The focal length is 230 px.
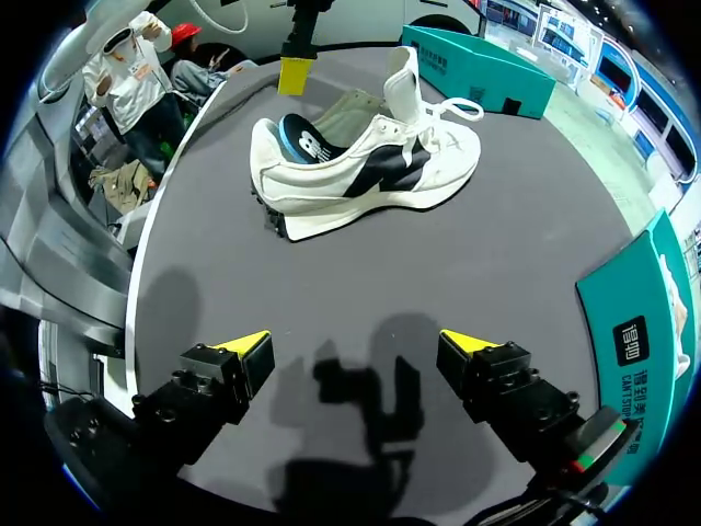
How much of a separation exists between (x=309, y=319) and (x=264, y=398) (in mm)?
93

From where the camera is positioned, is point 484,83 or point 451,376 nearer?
point 451,376

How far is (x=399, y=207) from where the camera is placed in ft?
0.88

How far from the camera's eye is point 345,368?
0.623 ft

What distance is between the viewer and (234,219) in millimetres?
275

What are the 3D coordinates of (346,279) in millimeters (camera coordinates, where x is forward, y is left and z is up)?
(230, 9, -28)

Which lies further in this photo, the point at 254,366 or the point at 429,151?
the point at 429,151

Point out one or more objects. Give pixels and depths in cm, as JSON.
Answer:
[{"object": "tongue", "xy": [404, 70], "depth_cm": 13.7}]

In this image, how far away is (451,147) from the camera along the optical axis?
9.11 inches

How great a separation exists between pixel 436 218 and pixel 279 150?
0.18 meters

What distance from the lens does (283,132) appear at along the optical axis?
17.3 cm

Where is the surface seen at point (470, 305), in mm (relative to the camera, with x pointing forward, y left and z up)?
(209, -115, -53)

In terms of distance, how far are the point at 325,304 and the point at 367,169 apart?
0.13 metres

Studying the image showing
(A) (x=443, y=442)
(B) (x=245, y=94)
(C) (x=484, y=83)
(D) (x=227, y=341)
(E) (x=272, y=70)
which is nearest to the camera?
(A) (x=443, y=442)

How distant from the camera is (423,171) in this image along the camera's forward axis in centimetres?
22.9

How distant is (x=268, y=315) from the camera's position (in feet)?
0.71

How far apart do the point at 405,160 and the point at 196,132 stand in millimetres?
545

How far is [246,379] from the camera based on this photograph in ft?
0.25
